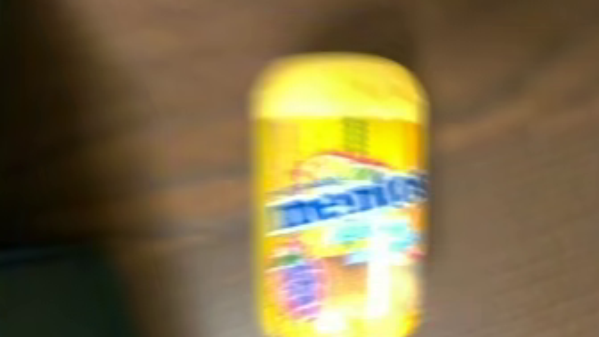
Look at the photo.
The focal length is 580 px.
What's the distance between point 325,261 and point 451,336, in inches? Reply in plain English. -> Roughly 3 inches in a straight line.
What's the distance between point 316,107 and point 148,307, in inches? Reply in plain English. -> Roughly 5 inches in a straight line.
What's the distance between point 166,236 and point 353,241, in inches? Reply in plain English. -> Roughly 4 inches in a straight line.
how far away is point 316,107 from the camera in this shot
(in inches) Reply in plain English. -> Around 7 inches.
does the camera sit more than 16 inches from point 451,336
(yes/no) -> No.
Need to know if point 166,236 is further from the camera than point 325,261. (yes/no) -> Yes.
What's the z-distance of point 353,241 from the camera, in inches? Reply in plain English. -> Somewhere near 7 inches.
